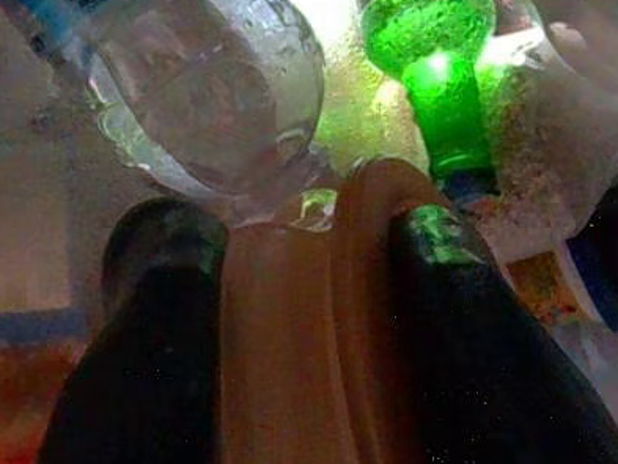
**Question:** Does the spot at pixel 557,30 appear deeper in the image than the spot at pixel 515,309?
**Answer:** yes

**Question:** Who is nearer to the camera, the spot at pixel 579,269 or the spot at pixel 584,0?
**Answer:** the spot at pixel 584,0

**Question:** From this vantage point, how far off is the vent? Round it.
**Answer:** I can't spot any vent.

